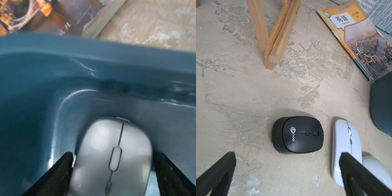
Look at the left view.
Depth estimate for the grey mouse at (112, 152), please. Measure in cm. 7.8 cm
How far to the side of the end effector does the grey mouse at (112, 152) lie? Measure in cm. 0.2 cm left
